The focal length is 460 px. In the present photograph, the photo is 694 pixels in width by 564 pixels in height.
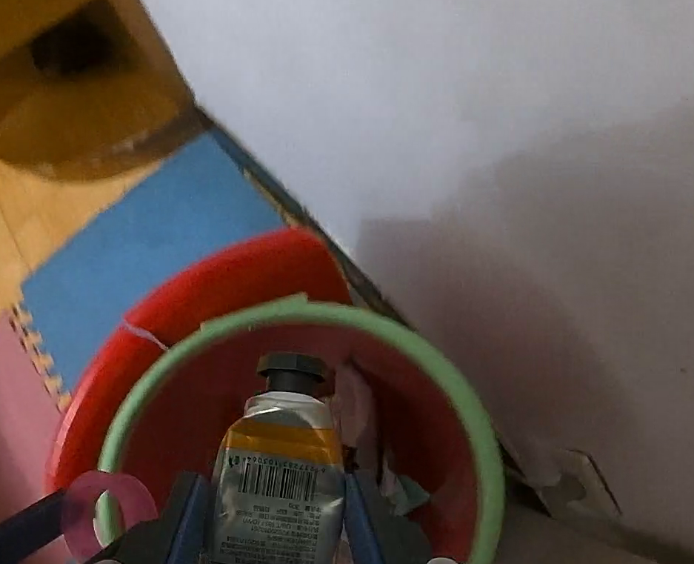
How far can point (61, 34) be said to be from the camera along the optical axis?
2.434 feet

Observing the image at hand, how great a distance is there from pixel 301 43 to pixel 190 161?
62.0cm

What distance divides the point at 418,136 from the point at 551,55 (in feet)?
0.448

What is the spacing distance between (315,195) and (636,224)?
1.517 ft

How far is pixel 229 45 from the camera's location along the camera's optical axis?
1.389 ft

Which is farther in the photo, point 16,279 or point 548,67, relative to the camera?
point 16,279

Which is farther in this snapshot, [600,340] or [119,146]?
[119,146]

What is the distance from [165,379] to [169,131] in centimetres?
67.3

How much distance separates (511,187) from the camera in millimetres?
234

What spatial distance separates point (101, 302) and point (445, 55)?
2.602 feet

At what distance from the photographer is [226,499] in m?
0.097

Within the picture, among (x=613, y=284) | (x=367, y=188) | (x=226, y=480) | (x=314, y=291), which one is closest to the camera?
(x=226, y=480)

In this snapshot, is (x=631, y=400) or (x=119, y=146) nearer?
(x=631, y=400)

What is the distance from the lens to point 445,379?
25.4 centimetres

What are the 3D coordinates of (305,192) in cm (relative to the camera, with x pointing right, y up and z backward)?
(-5.4, 12.3, -61.5)

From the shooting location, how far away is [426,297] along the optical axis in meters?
0.492

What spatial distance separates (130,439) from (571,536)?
0.482 meters

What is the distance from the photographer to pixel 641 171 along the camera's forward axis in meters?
0.146

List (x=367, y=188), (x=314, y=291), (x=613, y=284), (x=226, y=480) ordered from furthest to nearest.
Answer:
(x=367, y=188) > (x=314, y=291) > (x=613, y=284) > (x=226, y=480)

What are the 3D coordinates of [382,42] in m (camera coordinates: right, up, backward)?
(0.024, 0.137, -0.235)

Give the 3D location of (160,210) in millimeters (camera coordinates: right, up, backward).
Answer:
(-357, 149, -832)

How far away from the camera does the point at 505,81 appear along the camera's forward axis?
0.594ft

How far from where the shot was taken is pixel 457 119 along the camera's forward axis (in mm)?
233
